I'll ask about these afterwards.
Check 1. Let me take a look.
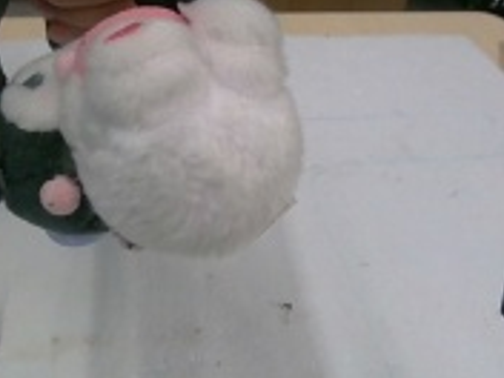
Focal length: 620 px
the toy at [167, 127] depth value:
11.5 cm.
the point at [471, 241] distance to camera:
39.0 cm.
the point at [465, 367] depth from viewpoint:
32.0 cm.
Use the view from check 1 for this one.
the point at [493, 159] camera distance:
46.1 cm.
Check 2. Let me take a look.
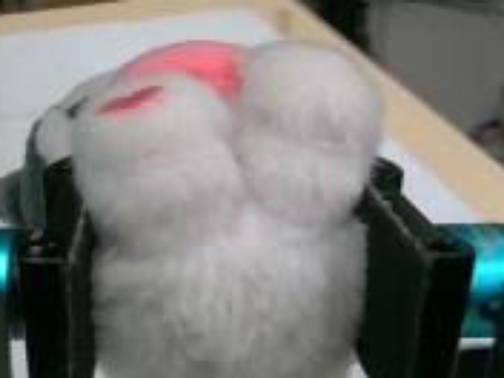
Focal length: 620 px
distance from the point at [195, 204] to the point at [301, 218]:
1.5 cm.
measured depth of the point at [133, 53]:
56.7 cm.
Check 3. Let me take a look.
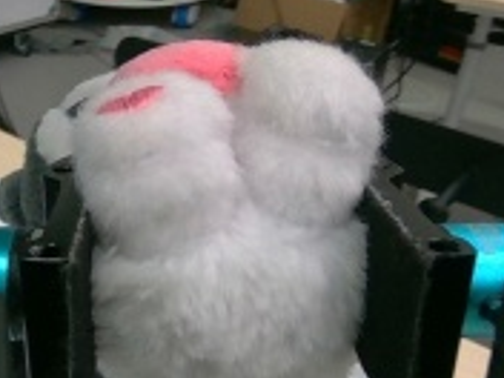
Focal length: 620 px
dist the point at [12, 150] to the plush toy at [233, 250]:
54.5 cm.
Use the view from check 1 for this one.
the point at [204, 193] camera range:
12.0 cm.
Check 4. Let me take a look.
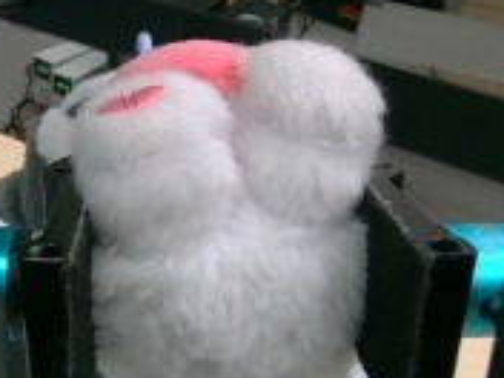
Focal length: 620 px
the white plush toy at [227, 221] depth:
8.5 cm.
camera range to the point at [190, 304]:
8.1 cm.
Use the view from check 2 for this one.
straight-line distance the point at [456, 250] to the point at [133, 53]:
52.4 cm.
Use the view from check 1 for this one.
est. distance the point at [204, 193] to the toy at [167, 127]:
1.5 cm.
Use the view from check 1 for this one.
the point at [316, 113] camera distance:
48.0 cm.
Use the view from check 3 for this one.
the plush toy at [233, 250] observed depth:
8.4 cm.
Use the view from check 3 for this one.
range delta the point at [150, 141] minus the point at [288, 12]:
-249.6 cm.
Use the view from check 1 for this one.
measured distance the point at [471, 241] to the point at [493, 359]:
8.3 cm.
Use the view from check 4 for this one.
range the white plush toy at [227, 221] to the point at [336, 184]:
1.6 cm.
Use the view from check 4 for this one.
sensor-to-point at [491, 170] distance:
19.6 cm.
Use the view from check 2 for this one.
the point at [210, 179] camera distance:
8.2 cm.
